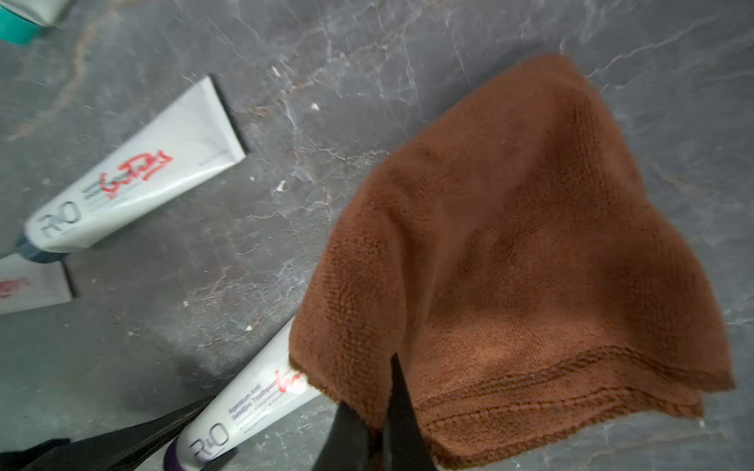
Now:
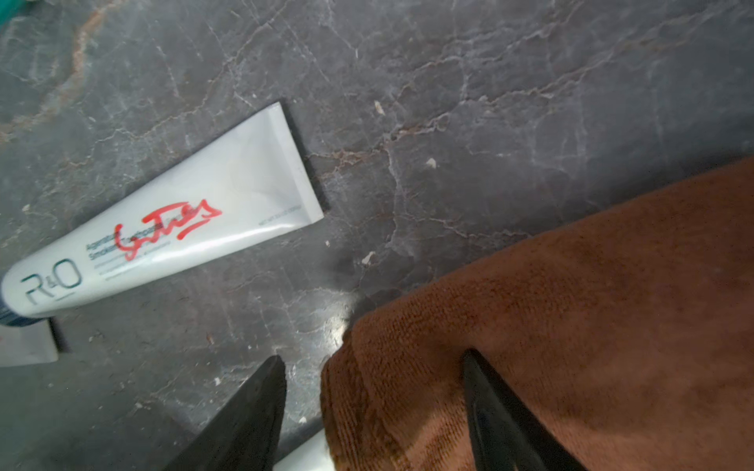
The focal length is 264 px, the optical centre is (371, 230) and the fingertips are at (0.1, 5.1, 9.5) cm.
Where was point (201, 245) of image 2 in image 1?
[160, 185]
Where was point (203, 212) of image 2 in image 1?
[160, 159]
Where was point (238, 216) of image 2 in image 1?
[185, 161]
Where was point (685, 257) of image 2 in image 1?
[484, 136]
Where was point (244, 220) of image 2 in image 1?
[189, 163]
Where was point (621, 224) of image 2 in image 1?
[444, 126]
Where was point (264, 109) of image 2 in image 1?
[199, 81]
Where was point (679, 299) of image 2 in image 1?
[486, 169]
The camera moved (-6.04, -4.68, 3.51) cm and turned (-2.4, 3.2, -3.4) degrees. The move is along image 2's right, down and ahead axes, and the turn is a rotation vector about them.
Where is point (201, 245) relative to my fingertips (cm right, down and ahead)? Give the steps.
In image 1: (160, 185)
Lens distortion: small
Corrected for the turn = (160, 185) rotated by (2.4, -3.2, 3.4) degrees = (136, 157)
Disparity in y = 157 − 245 = -88 px
Pixels from centre = 157 − 230 = -73 px
Depth = (focal length × move down − pixels from centre × move ahead) / disparity = (264 × (-4.68) − (-73) × 3.51) / (-88) = (-1235.52 − (-256.23)) / (-88) = -979.29 / (-88) = 11.1 cm
Right of the camera = (x − centre x) × depth / focal length = (201 − 371) × 11.1 / 264 = -7.1 cm
Down from the camera = (y − centre y) × depth / focal length = (245 − 230) × 11.1 / 264 = 0.6 cm
Offset = (right, down, depth) − fingertips = (-7.1, 0.6, 11.1) − (0.1, 5.1, 9.5) = (-7.2, -4.5, 1.6) cm
Between the fingers? no
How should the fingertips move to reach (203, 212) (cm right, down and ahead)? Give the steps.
In image 1: (160, 159)
Lens distortion: small
Corrected for the turn = (160, 159) rotated by (2.4, -3.2, 3.4) degrees = (137, 130)
Disparity in y = 130 − 212 = -82 px
Pixels from centre = 130 − 230 = -100 px
Depth = (focal length × move down − pixels from centre × move ahead) / disparity = (264 × (-4.68) − (-100) × 3.51) / (-82) = (-1235.52 − (-351)) / (-82) = -884.52 / (-82) = 10.8 cm
Right of the camera = (x − centre x) × depth / focal length = (203 − 371) × 10.8 / 264 = -6.9 cm
Down from the camera = (y − centre y) × depth / focal length = (212 − 230) × 10.8 / 264 = -0.7 cm
Offset = (right, down, depth) − fingertips = (-6.9, -0.7, 10.8) − (0.1, 5.1, 9.5) = (-7.0, -5.8, 1.3) cm
Between the fingers? no
